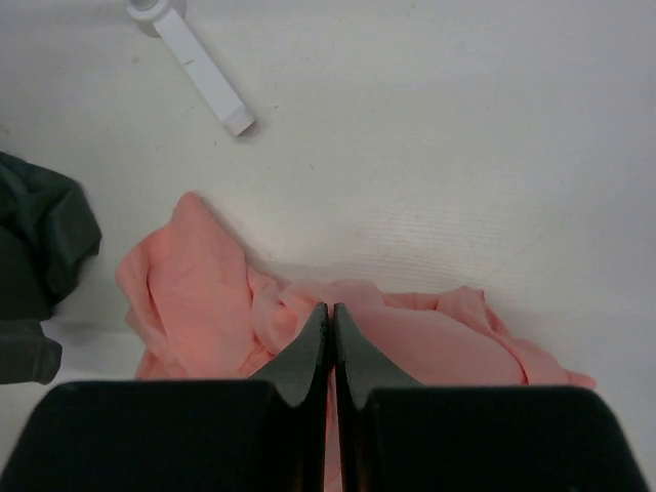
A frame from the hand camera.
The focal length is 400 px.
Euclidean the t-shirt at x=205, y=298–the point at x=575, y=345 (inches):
12.8
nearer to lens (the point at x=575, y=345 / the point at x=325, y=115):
point at x=575, y=345
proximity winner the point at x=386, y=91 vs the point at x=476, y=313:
point at x=476, y=313
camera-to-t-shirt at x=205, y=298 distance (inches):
14.3
